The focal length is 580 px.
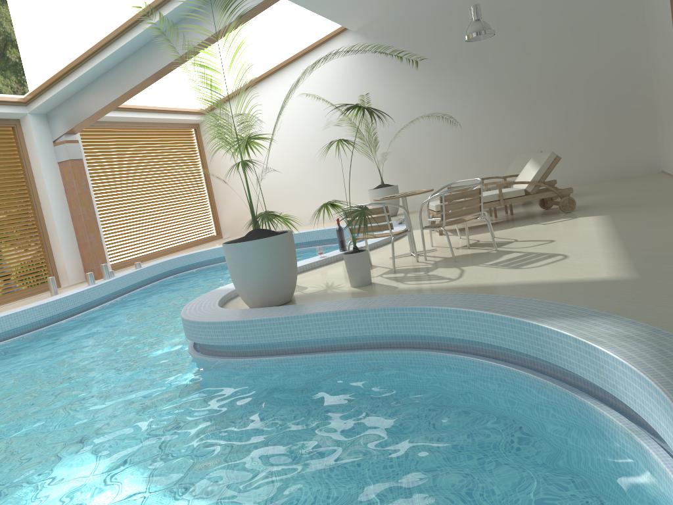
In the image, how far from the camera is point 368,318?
14.0 ft

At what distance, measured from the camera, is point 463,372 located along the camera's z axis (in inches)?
141

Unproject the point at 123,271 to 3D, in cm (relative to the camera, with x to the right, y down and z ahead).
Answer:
(-378, 35, 1037)

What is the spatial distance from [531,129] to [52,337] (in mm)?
9685

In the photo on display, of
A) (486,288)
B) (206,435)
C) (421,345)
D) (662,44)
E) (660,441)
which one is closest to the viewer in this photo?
(660,441)

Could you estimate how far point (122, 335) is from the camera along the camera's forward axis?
660 cm

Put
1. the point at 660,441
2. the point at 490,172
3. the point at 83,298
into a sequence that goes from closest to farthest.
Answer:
the point at 660,441 → the point at 83,298 → the point at 490,172

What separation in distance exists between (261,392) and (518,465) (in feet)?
6.31

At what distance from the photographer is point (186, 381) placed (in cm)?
443

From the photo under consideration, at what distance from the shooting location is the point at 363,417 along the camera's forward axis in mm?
3205

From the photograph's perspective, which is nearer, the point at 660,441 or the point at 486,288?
the point at 660,441

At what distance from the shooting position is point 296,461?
2832mm

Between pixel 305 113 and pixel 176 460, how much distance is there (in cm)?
1160

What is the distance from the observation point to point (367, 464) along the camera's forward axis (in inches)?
105

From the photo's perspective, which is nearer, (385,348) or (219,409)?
(219,409)

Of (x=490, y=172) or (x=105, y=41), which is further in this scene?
(x=490, y=172)

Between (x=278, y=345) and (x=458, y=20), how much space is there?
9.85m

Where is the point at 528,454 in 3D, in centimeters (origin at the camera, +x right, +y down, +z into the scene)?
(83, 87, 252)

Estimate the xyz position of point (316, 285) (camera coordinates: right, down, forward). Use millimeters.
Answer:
(-206, 341, 5991)

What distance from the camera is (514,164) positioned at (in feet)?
33.9

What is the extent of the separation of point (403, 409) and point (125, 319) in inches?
209

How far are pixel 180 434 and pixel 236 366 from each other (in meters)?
1.18

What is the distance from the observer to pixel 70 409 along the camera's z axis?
14.0ft
